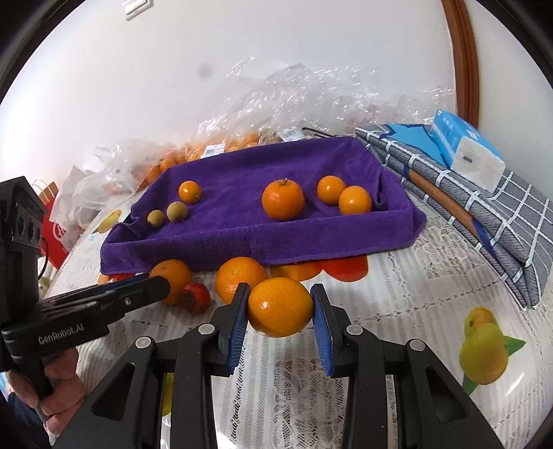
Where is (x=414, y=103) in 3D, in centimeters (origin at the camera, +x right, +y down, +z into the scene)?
(31.6, -31.0, 35.6)

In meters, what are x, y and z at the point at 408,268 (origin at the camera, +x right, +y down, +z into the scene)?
(0.106, 0.027, 0.152)

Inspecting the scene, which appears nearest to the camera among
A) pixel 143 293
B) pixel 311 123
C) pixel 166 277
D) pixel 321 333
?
pixel 321 333

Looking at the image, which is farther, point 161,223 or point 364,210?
point 161,223

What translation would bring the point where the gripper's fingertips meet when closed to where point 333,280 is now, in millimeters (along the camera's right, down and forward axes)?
(40, -1, 32)

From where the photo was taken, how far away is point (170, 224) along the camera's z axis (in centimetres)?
25.2

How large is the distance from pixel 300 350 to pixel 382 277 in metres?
0.084

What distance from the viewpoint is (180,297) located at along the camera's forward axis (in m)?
0.149

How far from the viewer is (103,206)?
1.271 ft

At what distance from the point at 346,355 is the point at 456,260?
0.515 ft

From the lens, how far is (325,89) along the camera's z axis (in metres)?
0.360

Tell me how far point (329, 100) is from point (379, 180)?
28.0 cm

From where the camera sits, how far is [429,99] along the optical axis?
0.341 m

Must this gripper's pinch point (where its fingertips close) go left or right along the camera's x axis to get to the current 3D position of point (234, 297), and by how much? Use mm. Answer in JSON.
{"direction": "left", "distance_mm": 24}

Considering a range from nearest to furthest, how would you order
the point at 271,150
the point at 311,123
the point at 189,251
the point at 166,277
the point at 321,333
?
the point at 321,333, the point at 166,277, the point at 189,251, the point at 271,150, the point at 311,123

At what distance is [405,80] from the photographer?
34.2 centimetres

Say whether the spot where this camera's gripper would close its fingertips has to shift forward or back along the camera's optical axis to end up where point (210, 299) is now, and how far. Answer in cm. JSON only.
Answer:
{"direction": "forward", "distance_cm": 2.7}

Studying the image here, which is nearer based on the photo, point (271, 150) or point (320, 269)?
point (320, 269)

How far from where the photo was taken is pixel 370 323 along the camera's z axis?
0.419 feet

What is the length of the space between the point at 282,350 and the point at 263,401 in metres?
0.038

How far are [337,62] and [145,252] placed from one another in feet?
1.644

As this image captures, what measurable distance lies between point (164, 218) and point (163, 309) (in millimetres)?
145

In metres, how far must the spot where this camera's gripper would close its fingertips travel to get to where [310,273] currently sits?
0.048

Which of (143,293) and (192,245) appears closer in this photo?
(143,293)

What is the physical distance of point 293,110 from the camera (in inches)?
14.61

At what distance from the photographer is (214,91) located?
388 mm

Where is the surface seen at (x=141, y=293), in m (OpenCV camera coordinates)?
(-0.097, 0.040, 0.121)
